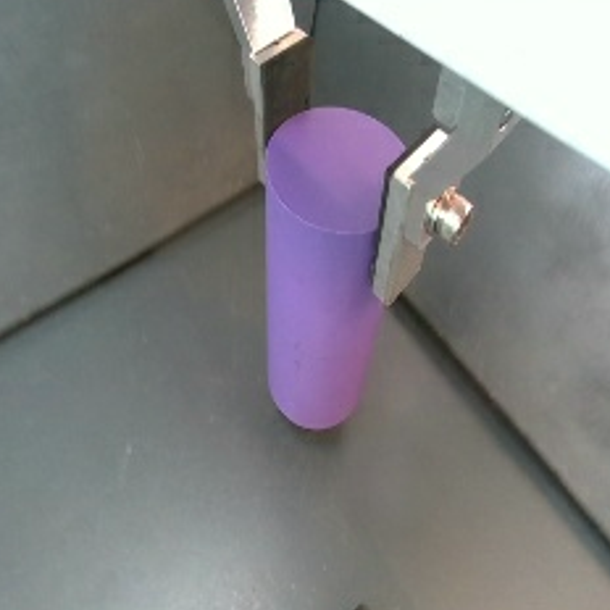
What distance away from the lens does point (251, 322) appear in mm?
260

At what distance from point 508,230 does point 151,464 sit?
8.67 inches

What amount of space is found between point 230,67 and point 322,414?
19.7cm

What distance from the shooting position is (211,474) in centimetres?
21.5

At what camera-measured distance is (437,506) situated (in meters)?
0.21

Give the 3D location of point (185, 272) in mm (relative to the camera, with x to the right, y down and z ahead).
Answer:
(-80, -17, 275)

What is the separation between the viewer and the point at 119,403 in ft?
0.76

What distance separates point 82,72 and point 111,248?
0.08 m

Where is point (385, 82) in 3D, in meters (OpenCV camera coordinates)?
(0.055, -0.114, 0.279)

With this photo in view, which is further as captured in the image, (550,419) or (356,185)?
(550,419)

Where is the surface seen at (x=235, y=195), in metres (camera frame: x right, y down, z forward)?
(-0.051, -0.060, 0.301)

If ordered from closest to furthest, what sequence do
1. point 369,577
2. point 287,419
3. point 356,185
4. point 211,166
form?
1. point 356,185
2. point 369,577
3. point 287,419
4. point 211,166

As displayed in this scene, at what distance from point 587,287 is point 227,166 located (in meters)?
0.23

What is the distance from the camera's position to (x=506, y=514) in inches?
8.46

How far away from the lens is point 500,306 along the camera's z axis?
234 millimetres

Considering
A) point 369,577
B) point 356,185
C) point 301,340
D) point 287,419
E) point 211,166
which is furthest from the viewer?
point 211,166

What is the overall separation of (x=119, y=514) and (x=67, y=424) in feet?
0.17

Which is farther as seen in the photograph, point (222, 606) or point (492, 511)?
point (492, 511)

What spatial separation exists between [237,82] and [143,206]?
0.310 feet

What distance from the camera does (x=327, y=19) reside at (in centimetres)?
30.8

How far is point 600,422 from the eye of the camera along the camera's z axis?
8.12 inches

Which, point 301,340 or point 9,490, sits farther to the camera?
point 9,490

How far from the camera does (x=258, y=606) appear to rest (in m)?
0.19
